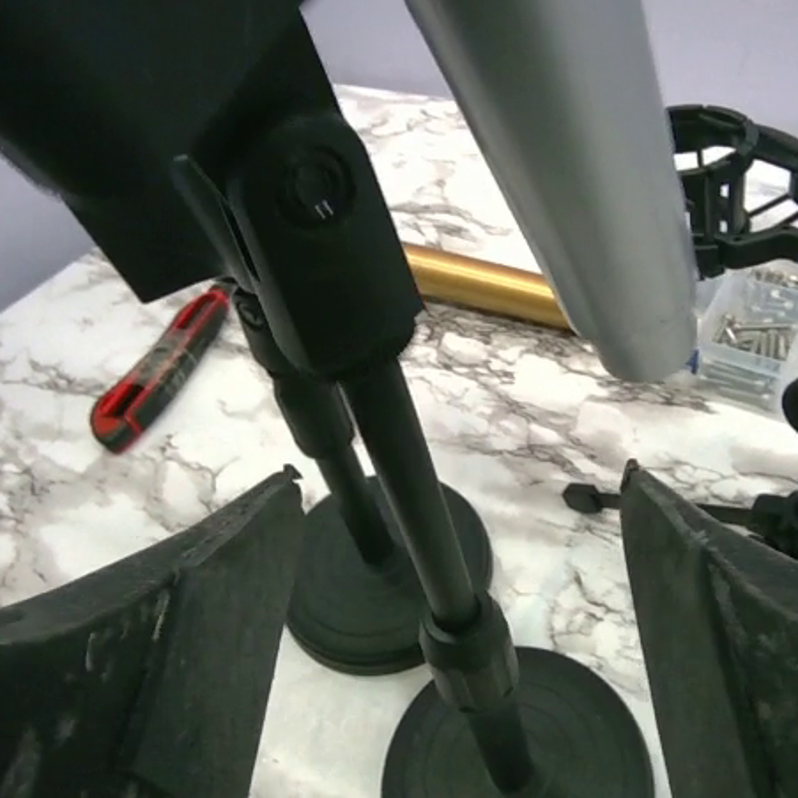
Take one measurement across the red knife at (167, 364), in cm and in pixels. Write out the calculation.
Real span ≈ 3.3 cm
Edges: (151, 349), (186, 382)
Apparent span = √((186 − 151)² + (382 − 349)²) = 48 px
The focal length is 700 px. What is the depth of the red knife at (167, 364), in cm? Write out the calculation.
Distance = focal length × real span ÷ apparent span = 700 × 3.3 ÷ 48 = 48.1 cm
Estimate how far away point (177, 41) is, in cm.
6.2
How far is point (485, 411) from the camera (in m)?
0.428
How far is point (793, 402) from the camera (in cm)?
21.5
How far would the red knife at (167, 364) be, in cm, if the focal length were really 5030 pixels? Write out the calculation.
Distance = focal length × real span ÷ apparent span = 5030 × 3.3 ÷ 48 = 345.8 cm
